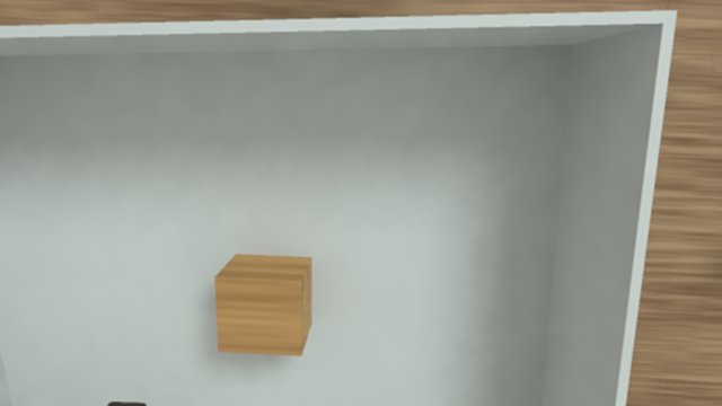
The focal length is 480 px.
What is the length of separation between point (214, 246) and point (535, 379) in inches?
5.32

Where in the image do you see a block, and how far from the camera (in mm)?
[264, 305], 161 mm

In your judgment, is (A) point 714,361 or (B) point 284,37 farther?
(A) point 714,361

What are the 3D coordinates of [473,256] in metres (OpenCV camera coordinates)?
(0.042, 0.020, 0.177)

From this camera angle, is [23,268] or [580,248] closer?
[580,248]

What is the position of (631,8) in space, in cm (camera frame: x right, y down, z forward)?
(8.9, -6.4, 15.8)

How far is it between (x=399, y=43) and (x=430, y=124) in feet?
0.11

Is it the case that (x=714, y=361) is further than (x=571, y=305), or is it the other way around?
(x=714, y=361)

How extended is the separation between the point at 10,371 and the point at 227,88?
0.498 feet

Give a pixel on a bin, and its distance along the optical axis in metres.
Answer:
(344, 166), 0.172 metres

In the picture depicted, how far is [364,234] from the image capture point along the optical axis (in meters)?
0.18

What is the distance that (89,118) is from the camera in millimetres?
172

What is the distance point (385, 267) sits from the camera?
7.09 inches

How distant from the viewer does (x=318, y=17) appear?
163 mm

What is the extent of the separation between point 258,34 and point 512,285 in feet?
0.41

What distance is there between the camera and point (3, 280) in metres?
0.19

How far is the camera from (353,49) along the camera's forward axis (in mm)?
162

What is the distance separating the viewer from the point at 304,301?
0.17 metres

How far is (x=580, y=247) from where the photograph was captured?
0.15 m
